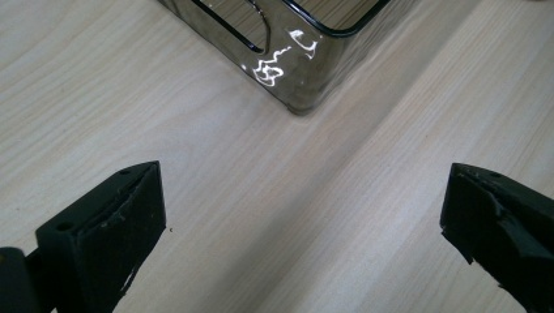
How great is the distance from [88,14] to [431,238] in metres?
0.260

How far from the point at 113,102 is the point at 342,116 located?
5.61 inches

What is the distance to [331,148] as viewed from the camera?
175 millimetres

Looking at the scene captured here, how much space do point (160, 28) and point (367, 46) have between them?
136mm

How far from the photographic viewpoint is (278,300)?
14.8 cm

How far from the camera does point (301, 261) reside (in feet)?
0.507

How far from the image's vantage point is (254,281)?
0.492 feet

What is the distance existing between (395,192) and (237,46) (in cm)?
12.6

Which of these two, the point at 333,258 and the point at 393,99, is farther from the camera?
the point at 393,99

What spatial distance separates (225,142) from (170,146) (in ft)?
0.105

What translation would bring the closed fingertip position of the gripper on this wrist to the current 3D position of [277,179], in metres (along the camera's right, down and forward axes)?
(-0.009, 0.006, 0.053)

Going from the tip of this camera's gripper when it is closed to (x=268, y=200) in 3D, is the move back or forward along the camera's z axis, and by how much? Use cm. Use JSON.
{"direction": "forward", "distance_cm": 4.9}

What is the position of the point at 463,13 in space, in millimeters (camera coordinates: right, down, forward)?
(143, -110, 216)

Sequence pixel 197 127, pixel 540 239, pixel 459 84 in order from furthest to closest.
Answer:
pixel 459 84, pixel 197 127, pixel 540 239

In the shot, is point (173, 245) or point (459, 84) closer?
point (173, 245)

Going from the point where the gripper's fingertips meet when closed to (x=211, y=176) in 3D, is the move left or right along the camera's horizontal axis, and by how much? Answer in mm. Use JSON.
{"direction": "left", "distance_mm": 48}

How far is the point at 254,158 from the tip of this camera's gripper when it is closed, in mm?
60

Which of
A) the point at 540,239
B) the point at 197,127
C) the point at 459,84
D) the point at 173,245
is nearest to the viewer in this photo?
the point at 540,239

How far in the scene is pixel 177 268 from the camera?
149 mm

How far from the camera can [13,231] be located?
14.7cm

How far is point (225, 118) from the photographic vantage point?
17.5cm

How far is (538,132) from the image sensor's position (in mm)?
191

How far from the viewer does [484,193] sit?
7.3 cm

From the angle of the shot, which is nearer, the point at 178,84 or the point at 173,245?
the point at 173,245

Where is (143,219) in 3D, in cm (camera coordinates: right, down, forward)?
(-3.7, 1.8, 7.8)

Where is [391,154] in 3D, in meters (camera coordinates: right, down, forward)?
(0.071, -0.001, 0.177)

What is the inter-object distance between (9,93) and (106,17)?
7.4 cm
